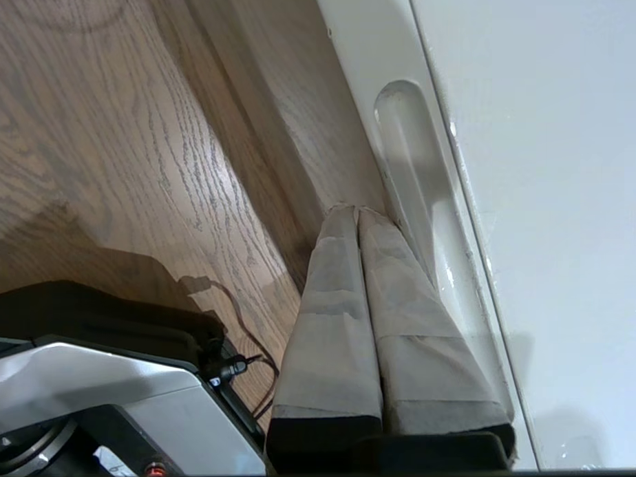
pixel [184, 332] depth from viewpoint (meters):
0.589
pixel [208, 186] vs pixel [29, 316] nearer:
pixel [29, 316]
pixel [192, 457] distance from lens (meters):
0.576
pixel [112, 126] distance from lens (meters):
0.663
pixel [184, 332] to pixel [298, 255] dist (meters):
0.286
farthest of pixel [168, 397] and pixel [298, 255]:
pixel [298, 255]
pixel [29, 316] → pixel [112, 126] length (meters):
0.295
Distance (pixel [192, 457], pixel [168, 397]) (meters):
0.098
